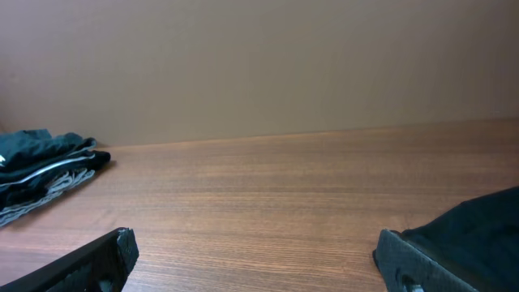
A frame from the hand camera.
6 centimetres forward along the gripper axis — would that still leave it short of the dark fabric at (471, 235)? Yep
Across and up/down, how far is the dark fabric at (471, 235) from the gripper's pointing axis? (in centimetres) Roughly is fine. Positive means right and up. (24, -14)
